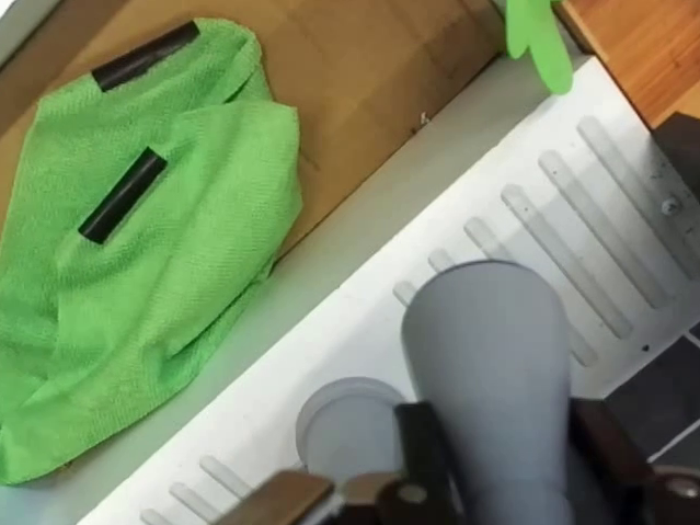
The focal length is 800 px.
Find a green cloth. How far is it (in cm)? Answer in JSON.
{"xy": [104, 317], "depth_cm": 37.2}
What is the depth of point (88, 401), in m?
0.367
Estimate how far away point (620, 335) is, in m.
0.334
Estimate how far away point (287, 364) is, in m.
0.323
